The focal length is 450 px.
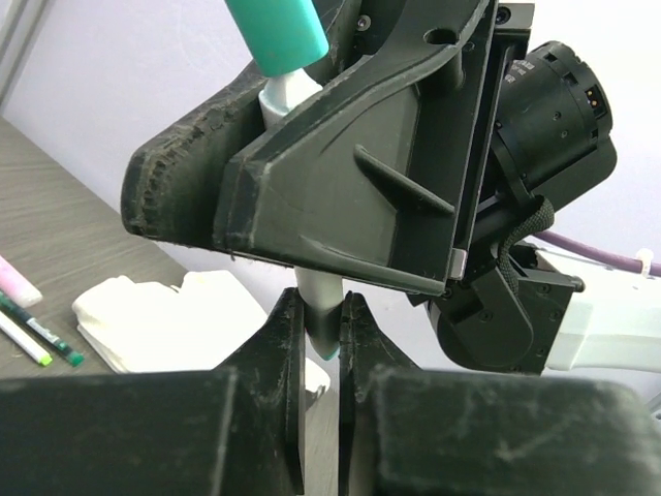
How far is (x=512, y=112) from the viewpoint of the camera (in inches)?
7.78

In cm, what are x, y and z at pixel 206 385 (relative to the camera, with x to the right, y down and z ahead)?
(-1.0, 1.1, 3.4)

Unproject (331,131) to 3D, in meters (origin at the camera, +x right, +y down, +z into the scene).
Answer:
(0.000, -0.020, 0.076)

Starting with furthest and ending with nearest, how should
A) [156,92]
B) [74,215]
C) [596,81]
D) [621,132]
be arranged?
[156,92] → [74,215] → [621,132] → [596,81]

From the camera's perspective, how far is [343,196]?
3.38 inches

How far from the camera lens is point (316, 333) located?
0.106 meters

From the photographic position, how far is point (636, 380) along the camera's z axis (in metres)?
0.548

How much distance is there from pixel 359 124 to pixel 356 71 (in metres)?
0.015

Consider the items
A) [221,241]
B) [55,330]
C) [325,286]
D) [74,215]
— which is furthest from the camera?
[74,215]

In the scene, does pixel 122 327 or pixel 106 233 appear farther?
pixel 106 233

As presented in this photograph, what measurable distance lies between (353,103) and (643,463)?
6.8cm

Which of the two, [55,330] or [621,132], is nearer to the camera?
[55,330]

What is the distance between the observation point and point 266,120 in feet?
0.282

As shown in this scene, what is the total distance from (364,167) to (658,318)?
233mm

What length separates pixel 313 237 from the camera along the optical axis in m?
0.076

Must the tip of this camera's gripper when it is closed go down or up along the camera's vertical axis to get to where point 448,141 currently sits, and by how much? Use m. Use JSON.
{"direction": "up", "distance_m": 0.049}

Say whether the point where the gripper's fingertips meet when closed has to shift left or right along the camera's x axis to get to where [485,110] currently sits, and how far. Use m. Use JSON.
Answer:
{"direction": "right", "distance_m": 0.054}

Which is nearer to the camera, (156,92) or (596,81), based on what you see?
(596,81)

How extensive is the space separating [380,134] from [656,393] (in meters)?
0.603

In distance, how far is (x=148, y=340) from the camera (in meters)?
0.436

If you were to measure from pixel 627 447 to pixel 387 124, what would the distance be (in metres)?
0.084

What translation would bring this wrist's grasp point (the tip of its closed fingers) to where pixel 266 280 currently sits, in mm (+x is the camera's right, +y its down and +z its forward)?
(-90, 29, 507)

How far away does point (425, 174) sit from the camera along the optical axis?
0.411 ft

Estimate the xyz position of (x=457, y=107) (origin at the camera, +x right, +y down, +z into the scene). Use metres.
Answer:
(0.035, -0.039, 0.125)

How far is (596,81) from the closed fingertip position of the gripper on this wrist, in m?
0.154

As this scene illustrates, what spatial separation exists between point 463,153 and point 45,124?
730 millimetres

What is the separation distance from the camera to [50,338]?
1.277ft
